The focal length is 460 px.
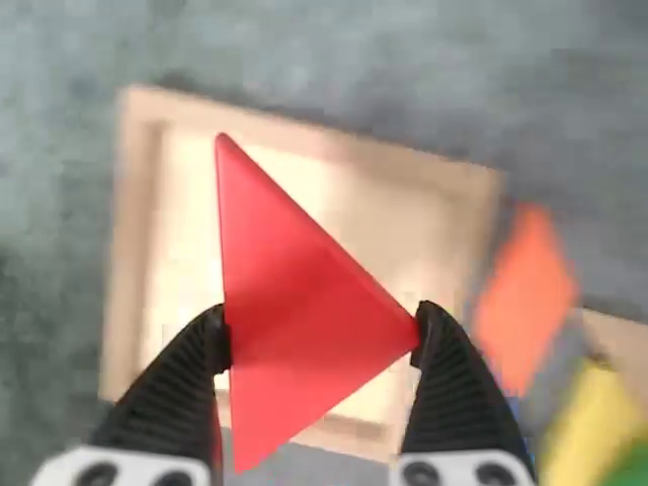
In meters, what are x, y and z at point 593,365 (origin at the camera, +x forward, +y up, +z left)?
(0.177, -0.049, -0.106)

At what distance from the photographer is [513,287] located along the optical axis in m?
0.165

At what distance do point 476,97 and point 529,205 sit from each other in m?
0.041

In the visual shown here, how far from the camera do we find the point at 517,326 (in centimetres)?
17.0

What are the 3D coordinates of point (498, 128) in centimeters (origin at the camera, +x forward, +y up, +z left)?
(15.3, 3.6, -6.0)

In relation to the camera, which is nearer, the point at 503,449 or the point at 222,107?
the point at 503,449

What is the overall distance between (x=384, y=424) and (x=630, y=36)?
165 millimetres

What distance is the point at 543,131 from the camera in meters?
0.153

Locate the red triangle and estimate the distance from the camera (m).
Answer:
(278, 274), 0.107 m

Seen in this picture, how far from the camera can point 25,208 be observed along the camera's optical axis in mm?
175

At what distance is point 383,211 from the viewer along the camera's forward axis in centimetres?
16.1

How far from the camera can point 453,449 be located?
77 mm

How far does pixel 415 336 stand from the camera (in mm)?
117

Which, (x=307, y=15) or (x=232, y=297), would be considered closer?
(x=232, y=297)

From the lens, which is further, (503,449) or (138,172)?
(138,172)

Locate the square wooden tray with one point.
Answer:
(130, 263)

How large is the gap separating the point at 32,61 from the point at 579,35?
7.10 inches

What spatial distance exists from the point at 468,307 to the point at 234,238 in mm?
104

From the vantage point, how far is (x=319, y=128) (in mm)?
155
